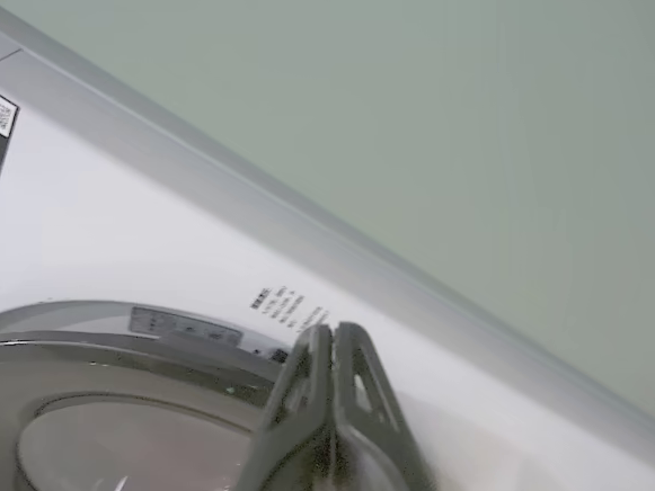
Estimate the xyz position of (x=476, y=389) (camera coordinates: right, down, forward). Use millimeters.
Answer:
(112, 108, 404)

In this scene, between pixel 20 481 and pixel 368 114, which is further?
pixel 20 481

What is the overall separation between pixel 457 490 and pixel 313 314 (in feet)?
0.781

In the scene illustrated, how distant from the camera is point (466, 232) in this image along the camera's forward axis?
0.351 meters

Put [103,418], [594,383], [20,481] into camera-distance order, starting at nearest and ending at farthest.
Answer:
[594,383]
[103,418]
[20,481]

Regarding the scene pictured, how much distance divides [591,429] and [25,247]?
1.447 feet

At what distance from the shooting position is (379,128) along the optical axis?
0.321m

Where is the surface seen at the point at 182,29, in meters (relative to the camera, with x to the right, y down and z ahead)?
(-0.077, -0.113, 0.304)

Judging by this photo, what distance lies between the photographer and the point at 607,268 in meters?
0.351

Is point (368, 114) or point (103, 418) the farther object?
point (103, 418)

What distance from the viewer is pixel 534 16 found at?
280 mm

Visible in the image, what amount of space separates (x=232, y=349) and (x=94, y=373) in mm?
108

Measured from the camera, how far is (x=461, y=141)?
1.046ft

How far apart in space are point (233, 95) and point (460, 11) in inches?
5.05

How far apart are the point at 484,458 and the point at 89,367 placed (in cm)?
32.3

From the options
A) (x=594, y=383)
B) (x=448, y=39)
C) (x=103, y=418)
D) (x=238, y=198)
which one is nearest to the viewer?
(x=448, y=39)

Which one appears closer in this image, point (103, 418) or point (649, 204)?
point (649, 204)

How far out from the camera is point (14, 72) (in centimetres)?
32.1

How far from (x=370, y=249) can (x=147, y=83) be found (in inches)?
6.56

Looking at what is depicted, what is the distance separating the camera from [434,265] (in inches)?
14.48

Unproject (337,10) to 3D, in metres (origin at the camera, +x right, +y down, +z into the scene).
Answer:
(0.005, -0.117, 0.289)

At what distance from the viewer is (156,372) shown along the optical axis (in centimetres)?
37.7

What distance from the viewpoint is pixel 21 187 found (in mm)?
355
